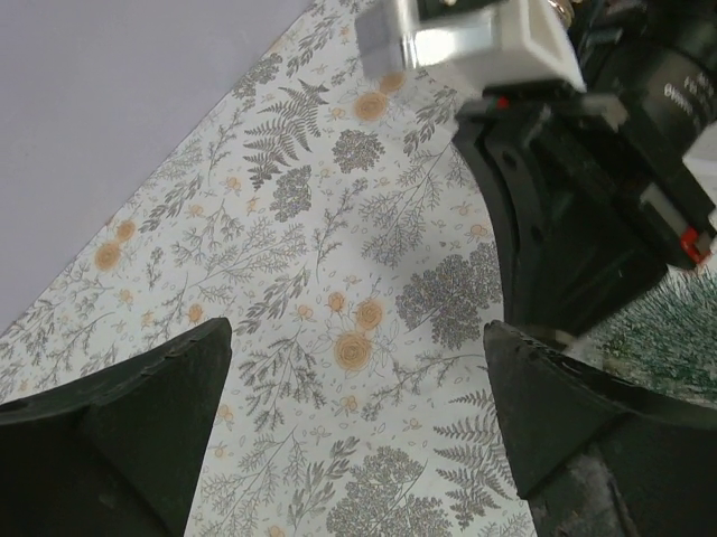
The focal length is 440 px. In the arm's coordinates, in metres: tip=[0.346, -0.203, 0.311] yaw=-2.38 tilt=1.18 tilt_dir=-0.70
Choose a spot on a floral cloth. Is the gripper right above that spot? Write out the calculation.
Floral cloth: at (359, 392)
Going straight down, the gripper lands at: (434, 379)
Error right in the image ≈ -0.076 m
Error up in the image ≈ -0.012 m
Image right, in the arm's axes = (cos(yaw), sin(yaw)) = (cos(-2.38), sin(-2.38)) = (-0.724, -0.690)
Image up, in the arm's axes = (-sin(yaw), cos(yaw)) = (0.690, -0.724)
Move = error right × image right + error up × image up = -0.076 × (-0.724, -0.690) + (-0.012) × (0.690, -0.724) = (0.047, 0.061) m
Target = tip + move = (0.346, -0.203) + (0.047, 0.061) = (0.393, -0.142) m
Distance to move = √(0.047² + 0.061²) = 0.077 m
Lined up (within 0.02 m)? 0.077 ≥ 0.02, so no
